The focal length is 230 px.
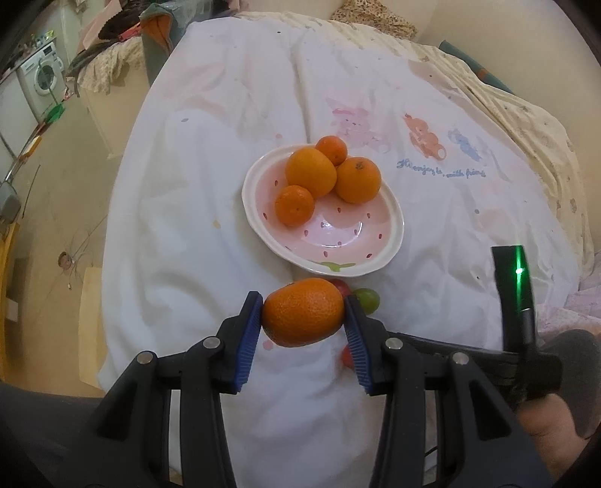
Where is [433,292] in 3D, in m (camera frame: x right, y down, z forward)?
(0.165, 0.065, 0.254)

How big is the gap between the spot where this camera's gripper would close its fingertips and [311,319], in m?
0.03

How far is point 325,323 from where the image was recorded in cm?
10.6

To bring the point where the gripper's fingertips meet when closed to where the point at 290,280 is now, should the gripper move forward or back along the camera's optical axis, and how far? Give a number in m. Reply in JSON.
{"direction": "forward", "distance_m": 0.096}

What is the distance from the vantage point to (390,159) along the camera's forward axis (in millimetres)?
350

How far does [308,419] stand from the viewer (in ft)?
0.52

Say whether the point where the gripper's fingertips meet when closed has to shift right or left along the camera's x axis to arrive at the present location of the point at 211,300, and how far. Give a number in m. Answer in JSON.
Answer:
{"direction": "left", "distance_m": 0.079}

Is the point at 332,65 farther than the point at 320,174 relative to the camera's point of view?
Yes

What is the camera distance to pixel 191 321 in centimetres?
17.5

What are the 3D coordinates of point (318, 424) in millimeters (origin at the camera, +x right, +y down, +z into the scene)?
(15, 161, 156)

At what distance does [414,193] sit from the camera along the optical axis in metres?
0.32

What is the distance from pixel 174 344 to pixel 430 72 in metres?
1.04

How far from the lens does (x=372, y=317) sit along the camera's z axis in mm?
229

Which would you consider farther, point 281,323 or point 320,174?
point 320,174

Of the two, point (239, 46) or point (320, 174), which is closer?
point (320, 174)

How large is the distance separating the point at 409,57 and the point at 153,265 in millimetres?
1168

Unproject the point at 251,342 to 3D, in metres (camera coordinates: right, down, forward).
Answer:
(-0.022, 0.043, 0.091)

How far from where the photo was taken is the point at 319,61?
456 mm

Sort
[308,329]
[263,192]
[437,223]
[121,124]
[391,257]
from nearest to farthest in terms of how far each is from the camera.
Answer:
[308,329], [391,257], [263,192], [437,223], [121,124]

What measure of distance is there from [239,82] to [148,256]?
355 millimetres

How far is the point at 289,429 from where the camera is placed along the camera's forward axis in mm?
149

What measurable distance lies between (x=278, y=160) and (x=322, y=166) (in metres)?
0.07

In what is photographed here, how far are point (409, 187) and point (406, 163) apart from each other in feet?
0.17

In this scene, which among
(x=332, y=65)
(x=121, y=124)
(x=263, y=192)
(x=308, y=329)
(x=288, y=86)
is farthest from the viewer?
(x=121, y=124)

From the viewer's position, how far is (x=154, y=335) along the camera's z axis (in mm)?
164

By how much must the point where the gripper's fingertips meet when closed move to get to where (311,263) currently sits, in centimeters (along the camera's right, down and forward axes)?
(1.0, -1.3, 8.8)

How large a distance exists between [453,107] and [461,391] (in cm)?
84.0
